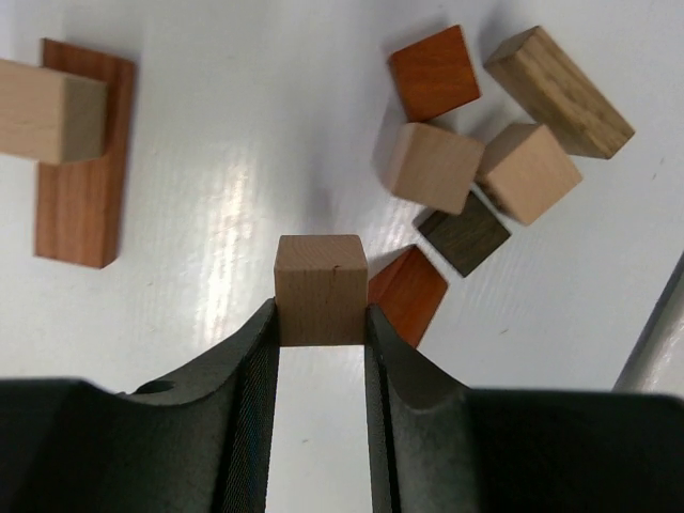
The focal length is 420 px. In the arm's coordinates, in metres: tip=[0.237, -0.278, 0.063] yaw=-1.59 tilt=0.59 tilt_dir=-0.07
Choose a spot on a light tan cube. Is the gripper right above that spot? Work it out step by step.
Light tan cube: pixel (319, 286)
Going straight down, the gripper lands at: (324, 262)
Error right in the picture ≈ -0.001 m
Error up in the picture ≈ 0.015 m (measured parallel to the ground, though from here the point appears below the landing spot)
Picture right, in the arm's axes = (cos(yaw), sin(yaw)) = (cos(-1.59), sin(-1.59)) = (-0.019, -1.000)
Picture up, in the arm's axes = (-sin(yaw), cos(yaw)) = (1.000, -0.019)
Move = error right * picture right + error up * picture up = -0.001 * (-0.019, -1.000) + 0.015 * (1.000, -0.019) = (0.015, 0.001) m
Goal = tip + move = (0.237, -0.278) + (0.015, 0.001) = (0.252, -0.277) m
Length of the move = sqrt(0.015^2 + 0.001^2) = 0.015 m
Lined up (within 0.02 m)? 0.015 < 0.02, so yes
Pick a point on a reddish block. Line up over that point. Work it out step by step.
Reddish block: pixel (408, 294)
Going straight down, the gripper lands at: (324, 262)
Error right in the picture ≈ 0.038 m
Error up in the picture ≈ -0.010 m
Picture right, in the arm's axes = (cos(yaw), sin(yaw)) = (cos(-1.59), sin(-1.59)) = (-0.019, -1.000)
Picture up, in the arm's axes = (-sin(yaw), cos(yaw)) = (1.000, -0.019)
Move = error right * picture right + error up * picture up = 0.038 * (-0.019, -1.000) + (-0.010) * (1.000, -0.019) = (-0.011, -0.038) m
Goal = tip + move = (0.237, -0.278) + (-0.011, -0.038) = (0.226, -0.316) m
Length of the move = sqrt((-0.011)^2 + (-0.038)^2) = 0.040 m
Lined up before moving (within 0.02 m)? 0.040 >= 0.02, so no
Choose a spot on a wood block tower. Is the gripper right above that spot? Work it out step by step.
Wood block tower: pixel (80, 160)
Going straight down, the gripper lands at: (324, 262)
Error right in the picture ≈ -0.090 m
Error up in the picture ≈ 0.049 m
Picture right, in the arm's axes = (cos(yaw), sin(yaw)) = (cos(-1.59), sin(-1.59)) = (-0.019, -1.000)
Picture up, in the arm's axes = (-sin(yaw), cos(yaw)) = (1.000, -0.019)
Move = error right * picture right + error up * picture up = -0.090 * (-0.019, -1.000) + 0.049 * (1.000, -0.019) = (0.051, 0.089) m
Goal = tip + move = (0.237, -0.278) + (0.051, 0.089) = (0.288, -0.189) m
Length of the move = sqrt(0.051^2 + 0.089^2) = 0.103 m
Lined up (within 0.02 m)? 0.103 >= 0.02, so no
